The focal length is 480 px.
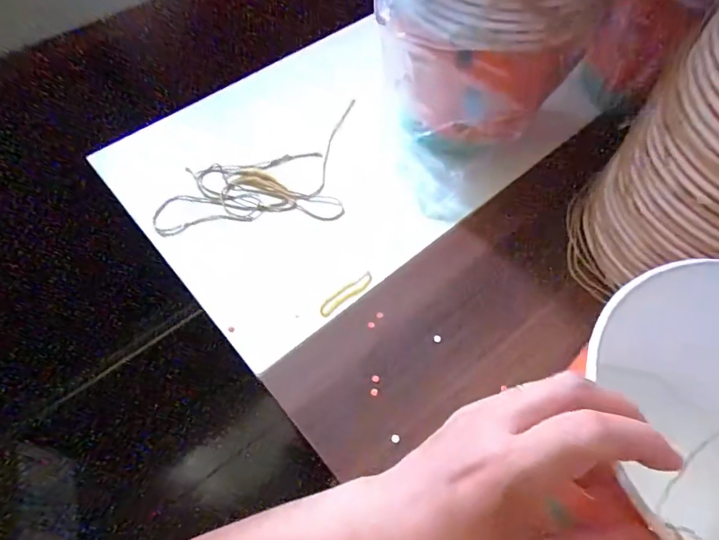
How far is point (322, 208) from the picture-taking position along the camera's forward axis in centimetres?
44.6

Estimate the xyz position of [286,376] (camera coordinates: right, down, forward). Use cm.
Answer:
(-5.4, 7.9, 36.0)

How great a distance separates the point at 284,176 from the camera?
461 millimetres

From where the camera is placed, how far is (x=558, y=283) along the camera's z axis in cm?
40.3

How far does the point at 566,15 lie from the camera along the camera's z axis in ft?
1.10

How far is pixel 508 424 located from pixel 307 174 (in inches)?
12.90

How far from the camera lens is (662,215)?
345 millimetres

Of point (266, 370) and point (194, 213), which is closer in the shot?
point (266, 370)

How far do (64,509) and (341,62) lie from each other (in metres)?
0.51

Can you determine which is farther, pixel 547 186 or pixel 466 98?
pixel 547 186

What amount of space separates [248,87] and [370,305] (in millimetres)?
305

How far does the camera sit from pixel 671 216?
0.34 metres

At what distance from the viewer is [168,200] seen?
1.478 feet

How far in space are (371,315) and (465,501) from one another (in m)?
0.21

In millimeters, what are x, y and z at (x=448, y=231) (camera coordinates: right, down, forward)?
(81, -34, 437)

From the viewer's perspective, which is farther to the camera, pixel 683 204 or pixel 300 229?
pixel 300 229

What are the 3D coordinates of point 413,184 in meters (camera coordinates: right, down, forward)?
(0.051, -0.081, 0.459)

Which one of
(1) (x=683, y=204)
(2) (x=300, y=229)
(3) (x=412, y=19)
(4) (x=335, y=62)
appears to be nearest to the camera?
(1) (x=683, y=204)

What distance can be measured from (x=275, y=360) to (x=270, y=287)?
0.215 ft

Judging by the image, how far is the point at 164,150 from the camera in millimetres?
473

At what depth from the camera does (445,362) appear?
37.4 centimetres

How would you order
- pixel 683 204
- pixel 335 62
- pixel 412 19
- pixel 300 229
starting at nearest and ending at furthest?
pixel 683 204
pixel 412 19
pixel 300 229
pixel 335 62

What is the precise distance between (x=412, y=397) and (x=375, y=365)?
1.44 inches
